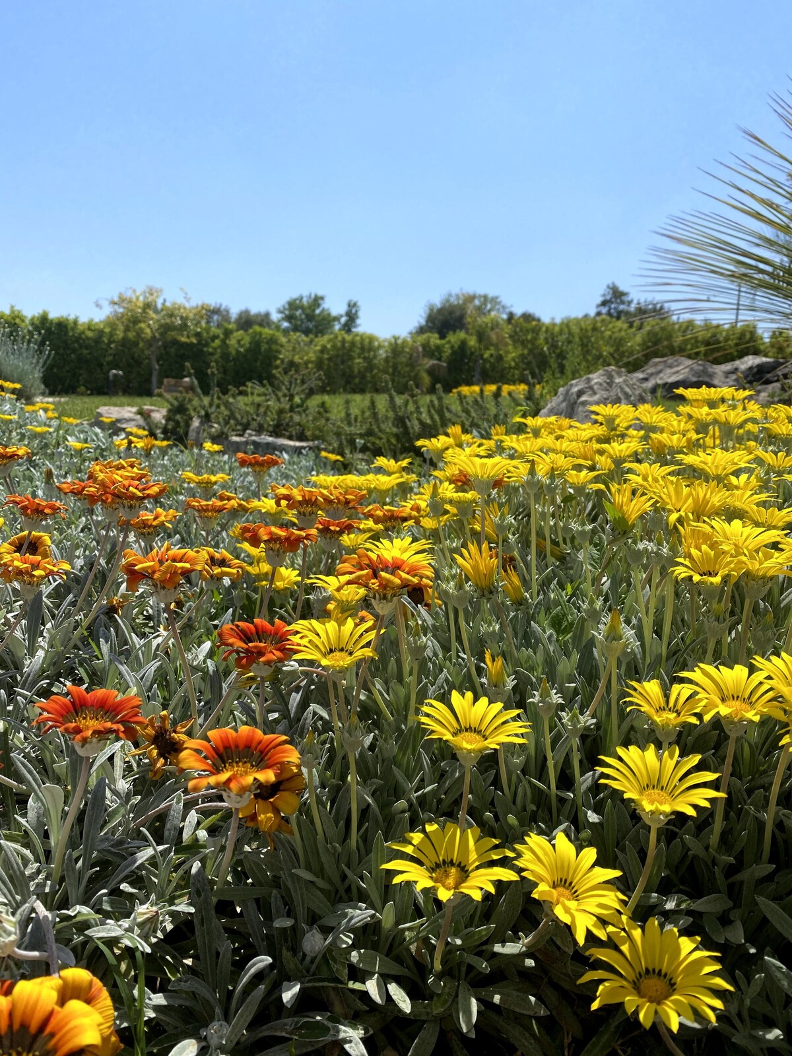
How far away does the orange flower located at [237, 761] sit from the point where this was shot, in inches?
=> Around 24.3 in.
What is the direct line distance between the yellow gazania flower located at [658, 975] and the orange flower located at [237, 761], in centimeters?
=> About 27.0 cm.
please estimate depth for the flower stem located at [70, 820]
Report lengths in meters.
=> Its depth is about 0.646 m.
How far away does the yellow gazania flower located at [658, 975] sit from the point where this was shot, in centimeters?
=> Estimated at 60.3 cm.
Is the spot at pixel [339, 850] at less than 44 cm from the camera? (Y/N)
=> N
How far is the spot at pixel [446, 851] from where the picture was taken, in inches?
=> Maybe 24.4 in.
